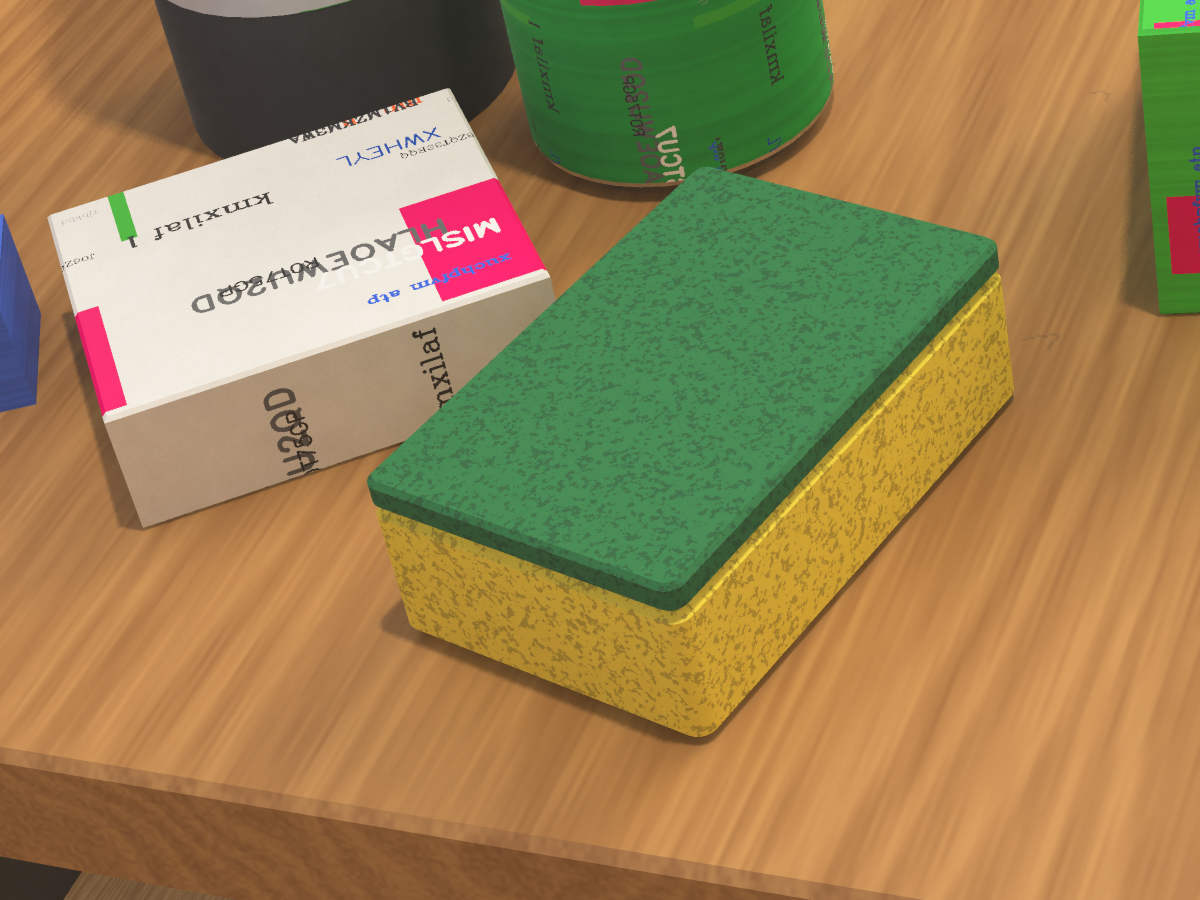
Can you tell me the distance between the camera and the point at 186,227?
1.891 feet

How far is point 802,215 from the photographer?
526 millimetres

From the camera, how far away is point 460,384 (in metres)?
0.55

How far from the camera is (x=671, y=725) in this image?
0.48 metres

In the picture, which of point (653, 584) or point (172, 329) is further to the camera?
point (172, 329)

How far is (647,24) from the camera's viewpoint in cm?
57.4

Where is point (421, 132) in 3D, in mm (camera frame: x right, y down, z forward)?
(-36, -64, 588)

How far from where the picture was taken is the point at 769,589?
0.48 m

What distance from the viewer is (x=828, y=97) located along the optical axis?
611 mm

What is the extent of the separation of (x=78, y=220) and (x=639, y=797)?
19.1 cm

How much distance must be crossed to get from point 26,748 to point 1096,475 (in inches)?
7.59

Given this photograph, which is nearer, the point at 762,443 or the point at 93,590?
the point at 762,443

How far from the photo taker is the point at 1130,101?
0.60 m

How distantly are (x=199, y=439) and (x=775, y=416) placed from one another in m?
0.12

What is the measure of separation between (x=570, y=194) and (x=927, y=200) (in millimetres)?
76

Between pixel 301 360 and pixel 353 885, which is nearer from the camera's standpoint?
pixel 353 885

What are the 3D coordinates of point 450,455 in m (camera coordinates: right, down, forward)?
(-0.025, 0.001, 0.490)

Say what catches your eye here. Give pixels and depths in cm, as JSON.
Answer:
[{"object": "sponge", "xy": [697, 444], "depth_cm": 48.0}]
